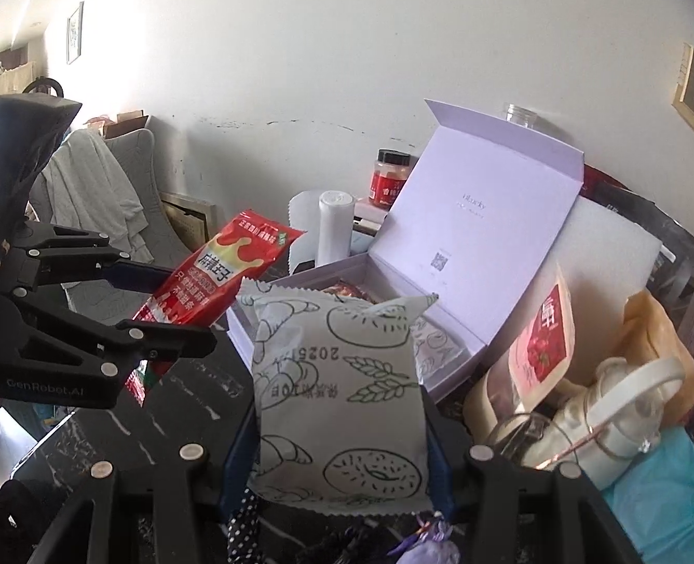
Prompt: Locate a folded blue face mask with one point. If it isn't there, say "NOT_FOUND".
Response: NOT_FOUND

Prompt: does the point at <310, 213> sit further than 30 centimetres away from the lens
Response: yes

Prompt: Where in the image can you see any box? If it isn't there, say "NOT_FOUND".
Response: <326, 271>

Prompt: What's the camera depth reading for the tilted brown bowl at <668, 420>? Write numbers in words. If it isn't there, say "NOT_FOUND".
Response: NOT_FOUND

